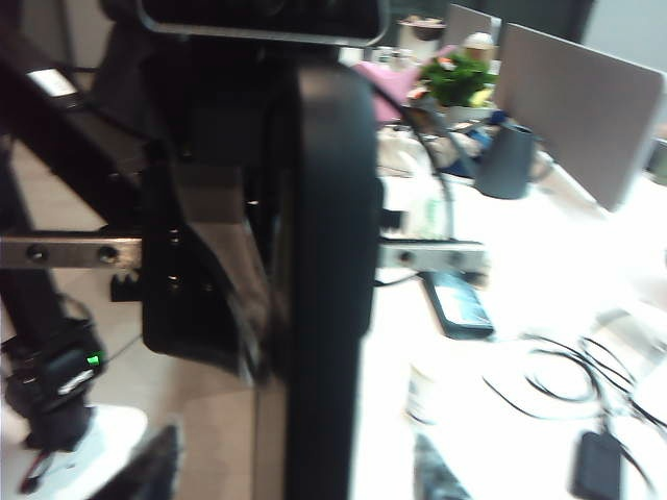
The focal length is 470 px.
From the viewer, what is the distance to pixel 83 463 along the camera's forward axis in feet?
1.641

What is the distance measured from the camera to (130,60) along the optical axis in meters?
1.387

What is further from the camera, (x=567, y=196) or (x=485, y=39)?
(x=485, y=39)

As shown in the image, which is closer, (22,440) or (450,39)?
(22,440)

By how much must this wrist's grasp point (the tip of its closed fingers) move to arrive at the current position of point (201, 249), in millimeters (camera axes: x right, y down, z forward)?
(-29, -37, 34)

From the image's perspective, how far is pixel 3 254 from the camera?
0.147 metres

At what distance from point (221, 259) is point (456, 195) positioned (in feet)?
3.873

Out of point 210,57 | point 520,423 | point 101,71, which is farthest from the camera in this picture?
point 101,71

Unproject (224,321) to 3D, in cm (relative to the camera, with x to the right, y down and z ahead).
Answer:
(-3.4, 2.2, 14.2)

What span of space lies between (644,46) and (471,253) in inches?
163.54

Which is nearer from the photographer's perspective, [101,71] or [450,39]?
[101,71]

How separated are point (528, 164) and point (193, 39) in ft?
3.948

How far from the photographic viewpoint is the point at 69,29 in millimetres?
4288

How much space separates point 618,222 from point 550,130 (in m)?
0.456

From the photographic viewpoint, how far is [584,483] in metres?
0.505

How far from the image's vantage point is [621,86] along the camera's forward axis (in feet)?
3.732

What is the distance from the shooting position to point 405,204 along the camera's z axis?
1.149 meters

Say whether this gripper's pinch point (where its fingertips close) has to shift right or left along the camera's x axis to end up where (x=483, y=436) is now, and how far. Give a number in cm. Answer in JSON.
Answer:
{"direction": "right", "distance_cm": 18.1}

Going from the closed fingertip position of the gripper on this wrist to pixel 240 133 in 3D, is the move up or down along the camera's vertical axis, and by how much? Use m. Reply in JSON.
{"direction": "up", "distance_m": 0.080}

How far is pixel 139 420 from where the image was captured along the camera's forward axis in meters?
0.555

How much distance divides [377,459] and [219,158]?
455mm

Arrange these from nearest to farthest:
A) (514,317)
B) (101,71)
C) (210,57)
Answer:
(210,57) → (514,317) → (101,71)

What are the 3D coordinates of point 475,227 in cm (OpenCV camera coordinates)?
(30.9, -4.8, 107.8)

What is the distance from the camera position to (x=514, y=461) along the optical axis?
546mm

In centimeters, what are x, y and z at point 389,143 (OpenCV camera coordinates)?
(13.8, -29.3, 131.7)

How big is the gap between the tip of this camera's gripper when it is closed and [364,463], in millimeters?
479

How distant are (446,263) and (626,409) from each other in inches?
23.51
